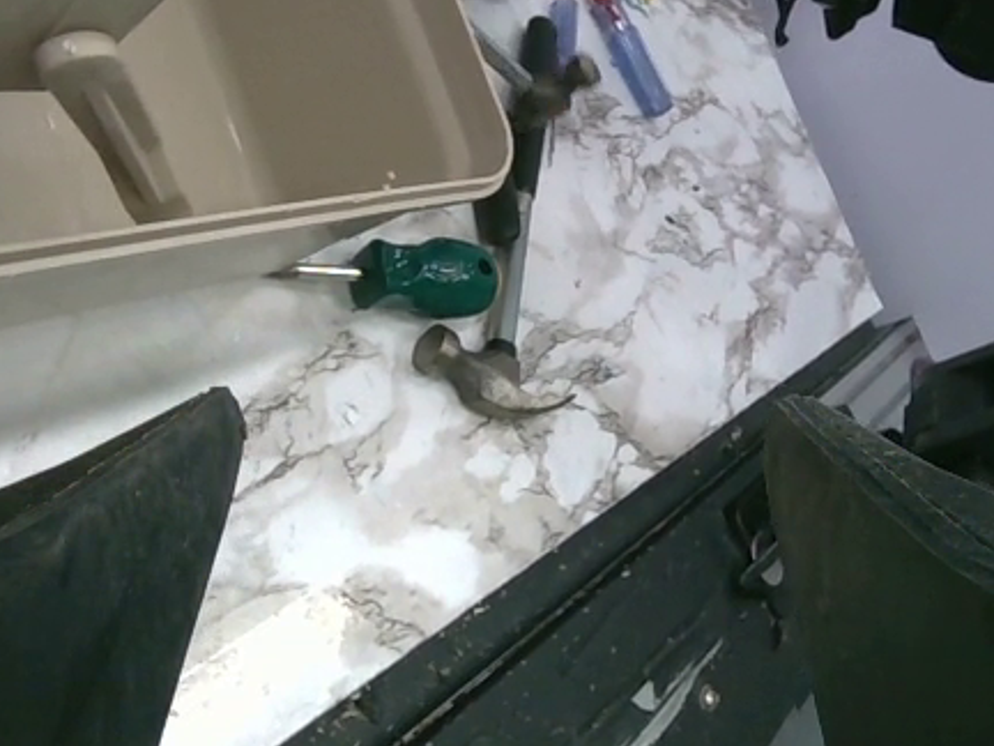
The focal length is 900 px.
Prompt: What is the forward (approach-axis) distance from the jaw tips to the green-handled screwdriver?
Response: 15.8 cm.

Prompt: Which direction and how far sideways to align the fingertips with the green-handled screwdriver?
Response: Left: 3.4 cm.

